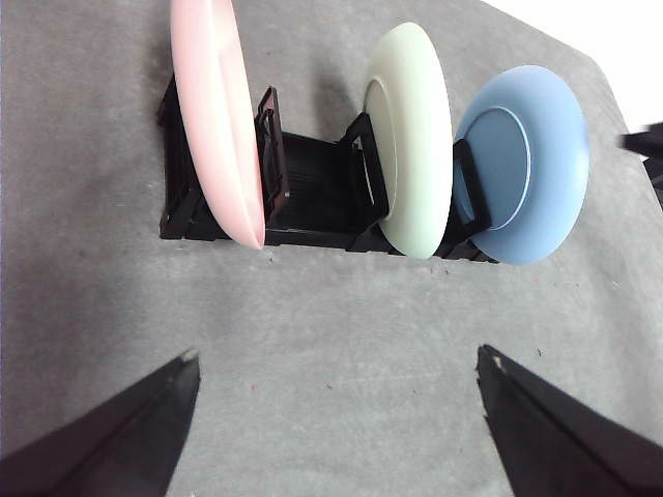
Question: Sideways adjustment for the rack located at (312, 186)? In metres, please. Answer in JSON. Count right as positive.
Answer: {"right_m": -0.028}

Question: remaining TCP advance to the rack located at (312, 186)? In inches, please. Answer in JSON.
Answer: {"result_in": 13.8}

